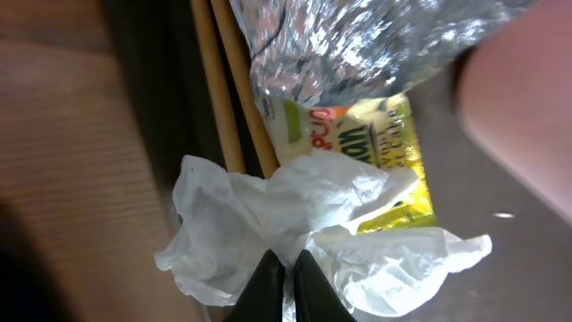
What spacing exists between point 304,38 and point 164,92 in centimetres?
5.3

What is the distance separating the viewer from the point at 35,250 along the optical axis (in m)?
0.12

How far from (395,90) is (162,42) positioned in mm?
78

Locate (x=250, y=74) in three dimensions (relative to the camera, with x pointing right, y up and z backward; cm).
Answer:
(-1.1, 2.6, -8.9)

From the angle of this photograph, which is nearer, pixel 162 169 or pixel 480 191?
pixel 162 169

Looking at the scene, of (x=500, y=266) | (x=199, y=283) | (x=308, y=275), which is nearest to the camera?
(x=308, y=275)

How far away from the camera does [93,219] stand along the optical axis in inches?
4.71

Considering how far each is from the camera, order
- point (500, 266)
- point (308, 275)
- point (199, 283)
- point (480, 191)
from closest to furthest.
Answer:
point (308, 275) < point (199, 283) < point (480, 191) < point (500, 266)

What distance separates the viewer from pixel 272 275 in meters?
0.07

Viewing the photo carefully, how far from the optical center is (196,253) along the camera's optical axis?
100mm

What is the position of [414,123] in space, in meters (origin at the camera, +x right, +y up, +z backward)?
(0.051, 0.015, -0.117)

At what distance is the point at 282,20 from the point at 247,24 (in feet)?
0.04

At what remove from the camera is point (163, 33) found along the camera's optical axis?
0.09 metres

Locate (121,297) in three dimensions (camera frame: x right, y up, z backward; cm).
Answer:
(-8.1, -6.6, -14.0)

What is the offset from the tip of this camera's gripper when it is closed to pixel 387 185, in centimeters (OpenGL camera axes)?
(3.5, 2.5, -0.4)

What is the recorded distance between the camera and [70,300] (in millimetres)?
136

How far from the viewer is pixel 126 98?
0.10m

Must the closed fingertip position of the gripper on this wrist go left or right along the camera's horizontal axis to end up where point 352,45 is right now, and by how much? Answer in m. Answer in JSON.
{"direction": "right", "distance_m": 0.019}

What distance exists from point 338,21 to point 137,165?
8.9cm

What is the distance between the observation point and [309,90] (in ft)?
0.28

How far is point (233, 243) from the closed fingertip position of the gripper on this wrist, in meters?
0.02

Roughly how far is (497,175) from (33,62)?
0.616ft

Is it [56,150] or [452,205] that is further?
[452,205]

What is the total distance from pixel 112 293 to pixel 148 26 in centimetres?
12.3

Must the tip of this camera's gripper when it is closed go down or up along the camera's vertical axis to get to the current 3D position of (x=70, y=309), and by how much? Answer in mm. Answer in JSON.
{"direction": "down", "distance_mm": 37}

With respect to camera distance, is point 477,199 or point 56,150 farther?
point 477,199

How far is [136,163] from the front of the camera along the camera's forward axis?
0.11m
